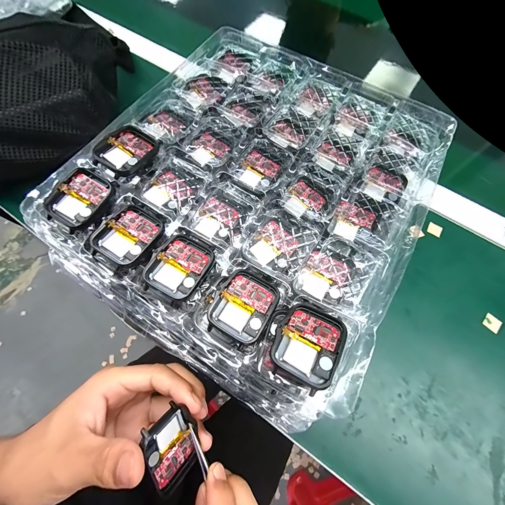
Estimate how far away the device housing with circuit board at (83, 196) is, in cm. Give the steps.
Endpoints: (100, 177), (60, 223)
Actual span ≈ 4.6 cm
Apparent span = sqrt((100 - 60)^2 + (223 - 177)^2) = 61 px
Focal length ≈ 240 px
Depth = focal length * actual span / apparent span = 240 * 4.6 / 61 = 18.1 cm
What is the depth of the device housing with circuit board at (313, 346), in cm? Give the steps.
Endpoints: (325, 314), (295, 377)
Actual span ≈ 4.2 cm
Apparent span = sqrt((325 - 295)^2 + (377 - 314)^2) = 70 px
Depth = focal length * actual span / apparent span = 240 * 4.2 / 70 = 14.4 cm
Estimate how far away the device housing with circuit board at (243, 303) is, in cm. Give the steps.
Endpoints: (260, 280), (228, 335)
Actual span ≈ 4.3 cm
Apparent span = sqrt((260 - 228)^2 + (335 - 280)^2) = 64 px
Depth = focal length * actual span / apparent span = 240 * 4.3 / 64 = 16.1 cm
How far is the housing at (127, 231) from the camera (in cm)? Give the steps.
Endpoints: (151, 213), (108, 258)
Actual span ≈ 4.5 cm
Apparent span = sqrt((151 - 108)^2 + (258 - 213)^2) = 62 px
Depth = focal length * actual span / apparent span = 240 * 4.5 / 62 = 17.4 cm
